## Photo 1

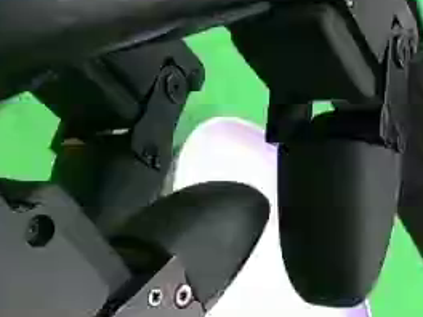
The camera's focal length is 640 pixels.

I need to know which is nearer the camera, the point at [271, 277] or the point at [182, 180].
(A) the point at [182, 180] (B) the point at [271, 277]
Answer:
(A) the point at [182, 180]
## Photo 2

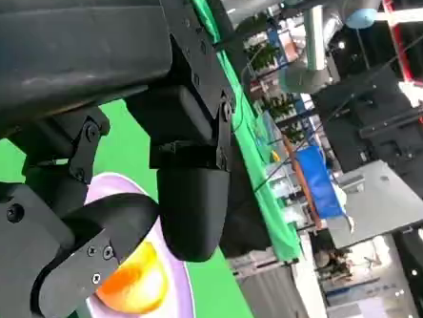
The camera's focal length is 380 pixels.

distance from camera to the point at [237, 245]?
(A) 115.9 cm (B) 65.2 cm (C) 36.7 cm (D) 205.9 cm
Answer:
(A) 115.9 cm
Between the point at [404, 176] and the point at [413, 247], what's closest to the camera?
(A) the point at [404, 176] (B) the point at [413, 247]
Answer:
(A) the point at [404, 176]
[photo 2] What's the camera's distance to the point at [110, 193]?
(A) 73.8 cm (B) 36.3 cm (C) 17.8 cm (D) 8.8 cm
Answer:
(B) 36.3 cm
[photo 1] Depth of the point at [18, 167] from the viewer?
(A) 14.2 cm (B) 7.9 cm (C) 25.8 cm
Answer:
(C) 25.8 cm
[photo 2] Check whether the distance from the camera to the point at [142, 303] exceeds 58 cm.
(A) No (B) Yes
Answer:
(A) No
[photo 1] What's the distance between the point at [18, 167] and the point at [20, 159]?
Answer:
0.4 cm.
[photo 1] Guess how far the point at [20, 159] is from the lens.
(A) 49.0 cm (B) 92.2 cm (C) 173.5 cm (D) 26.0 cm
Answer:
(D) 26.0 cm
